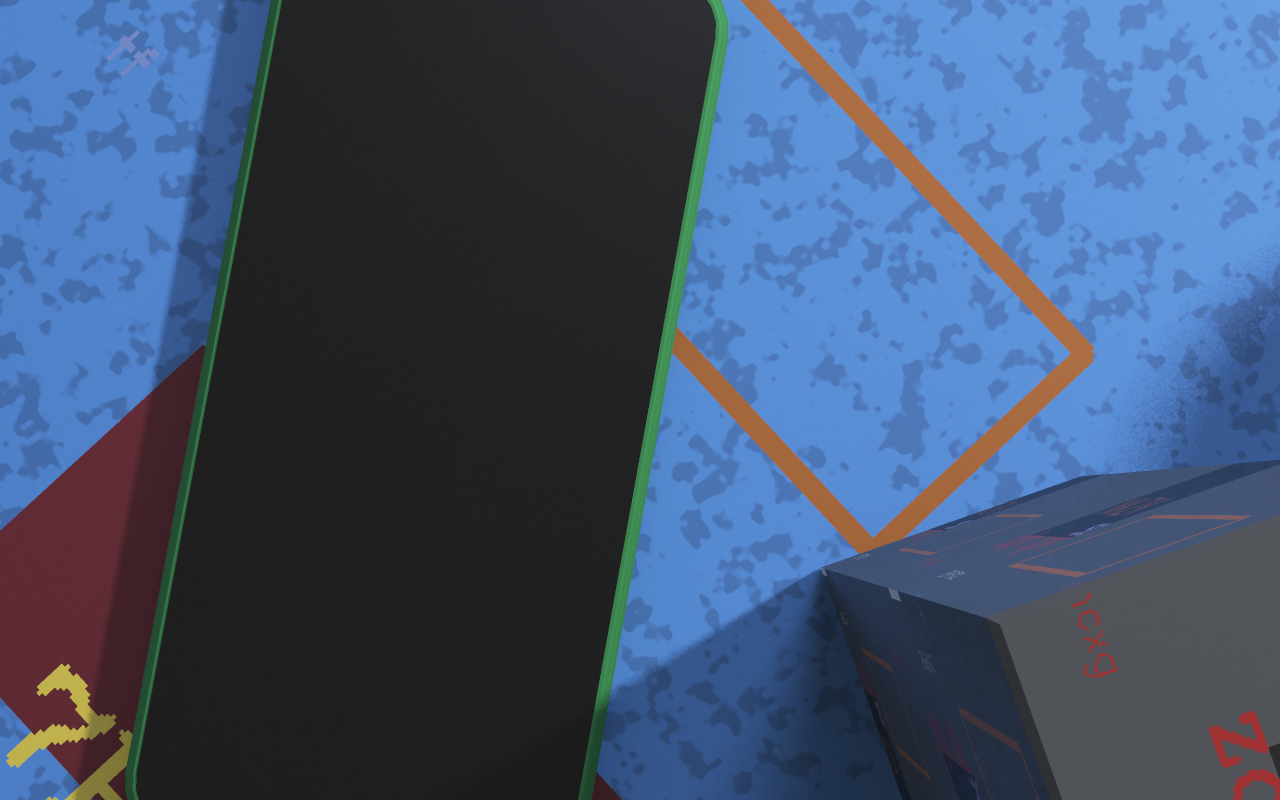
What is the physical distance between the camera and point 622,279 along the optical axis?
1.255ft

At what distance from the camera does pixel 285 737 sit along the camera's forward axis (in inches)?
14.94

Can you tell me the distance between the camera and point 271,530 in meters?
0.381

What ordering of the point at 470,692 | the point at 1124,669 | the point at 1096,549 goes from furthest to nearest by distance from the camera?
the point at 470,692 → the point at 1096,549 → the point at 1124,669

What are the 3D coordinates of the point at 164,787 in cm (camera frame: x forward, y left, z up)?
(37.9, 7.2, -5.9)

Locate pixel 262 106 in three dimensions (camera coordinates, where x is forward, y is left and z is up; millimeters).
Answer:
(384, 58, 45)

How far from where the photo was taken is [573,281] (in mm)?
382

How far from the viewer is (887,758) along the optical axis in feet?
1.271

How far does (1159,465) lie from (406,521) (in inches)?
4.59

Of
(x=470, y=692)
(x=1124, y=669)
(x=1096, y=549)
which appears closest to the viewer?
(x=1124, y=669)

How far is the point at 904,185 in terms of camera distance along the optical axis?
0.391 meters

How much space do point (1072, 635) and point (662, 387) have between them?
0.186 meters

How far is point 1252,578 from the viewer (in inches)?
7.92

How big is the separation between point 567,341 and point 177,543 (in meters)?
0.067

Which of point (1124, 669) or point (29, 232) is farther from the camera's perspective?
point (29, 232)

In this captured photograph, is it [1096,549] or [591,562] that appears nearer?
[1096,549]

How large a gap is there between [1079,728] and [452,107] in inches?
8.12

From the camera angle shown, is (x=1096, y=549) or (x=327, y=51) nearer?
(x=1096, y=549)

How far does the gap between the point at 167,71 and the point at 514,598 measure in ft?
0.325

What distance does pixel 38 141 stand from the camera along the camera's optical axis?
15.42 inches

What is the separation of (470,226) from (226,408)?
1.82 inches

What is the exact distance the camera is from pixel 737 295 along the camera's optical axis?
1.282 ft

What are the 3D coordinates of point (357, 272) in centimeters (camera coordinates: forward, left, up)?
(38.3, 4.3, 1.9)
